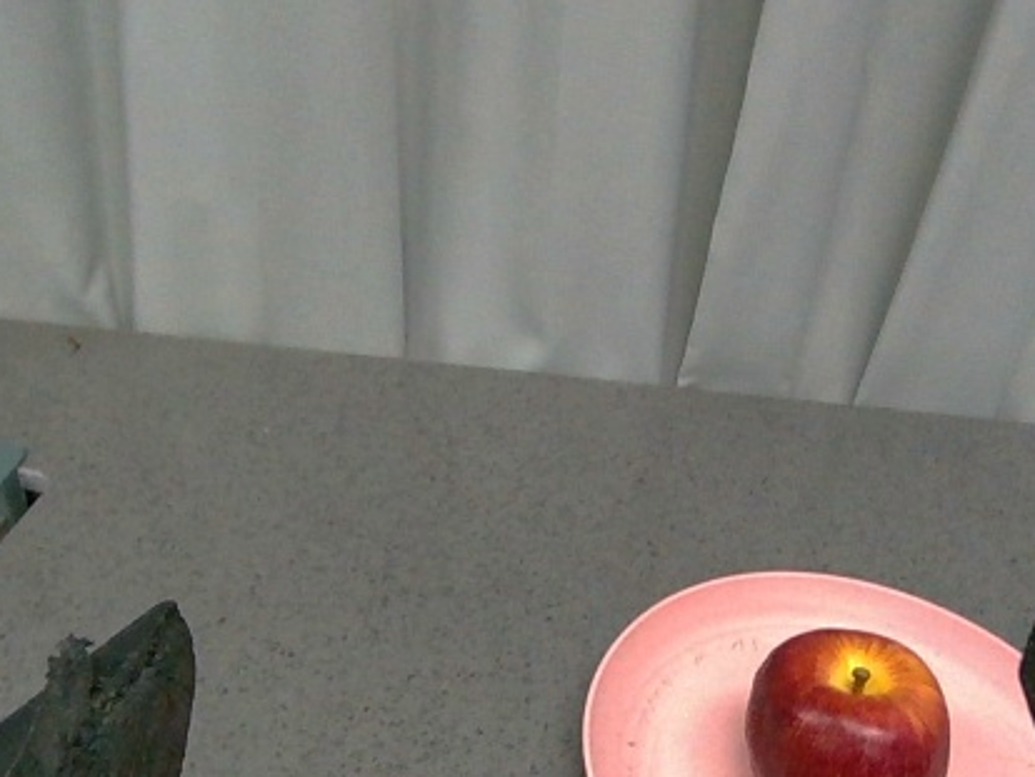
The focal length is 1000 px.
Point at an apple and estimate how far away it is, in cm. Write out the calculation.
Position in the image: (848, 725)
Edge pixels: (746, 738), (948, 738)
Size in the image = 948 - 746 = 202 px
Actual size: about 7.4 cm
Depth = focal length * actual size / size in the image = 1000 * 7.4 / 202 = 36.6 cm
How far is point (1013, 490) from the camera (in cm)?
63.7
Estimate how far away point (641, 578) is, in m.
0.547
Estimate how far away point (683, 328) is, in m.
0.714
